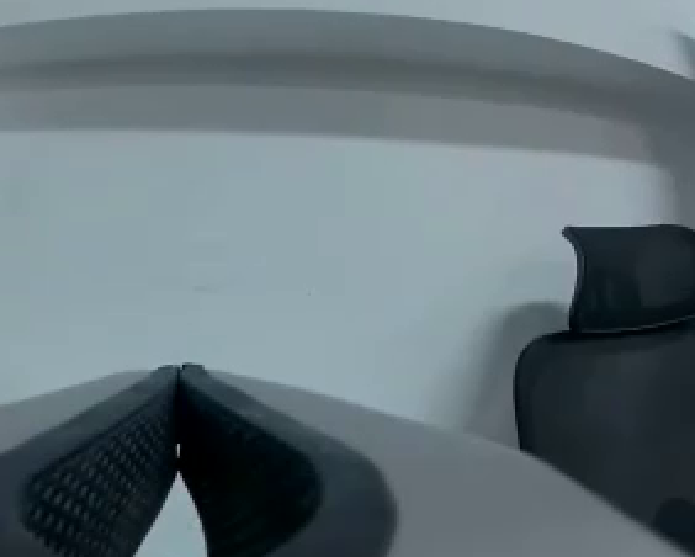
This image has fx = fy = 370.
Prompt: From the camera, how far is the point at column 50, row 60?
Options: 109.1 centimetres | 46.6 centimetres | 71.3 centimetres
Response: 46.6 centimetres

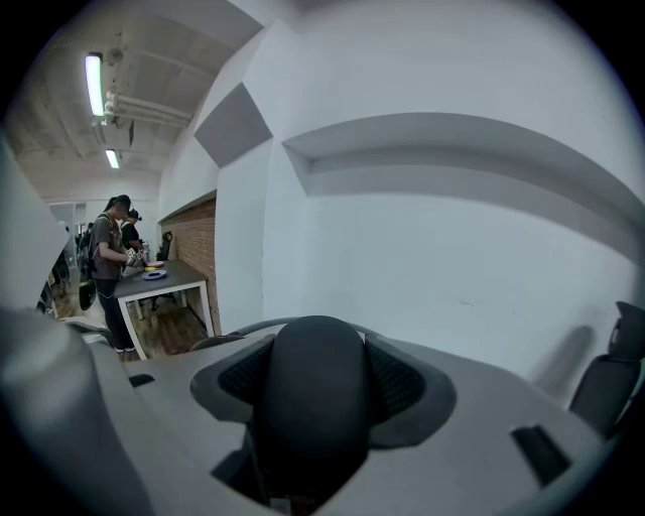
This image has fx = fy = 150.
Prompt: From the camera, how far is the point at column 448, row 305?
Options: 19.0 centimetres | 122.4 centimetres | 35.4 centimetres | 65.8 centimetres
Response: 35.4 centimetres

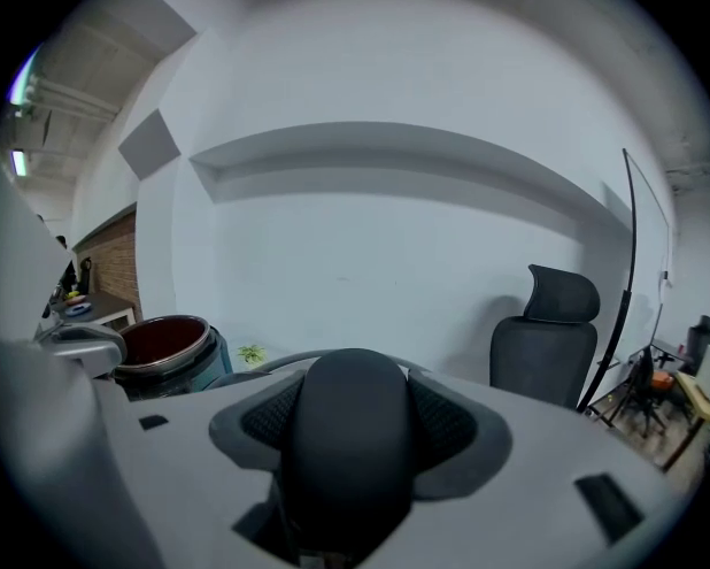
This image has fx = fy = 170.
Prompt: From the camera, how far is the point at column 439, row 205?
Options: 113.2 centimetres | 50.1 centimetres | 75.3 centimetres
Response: 50.1 centimetres

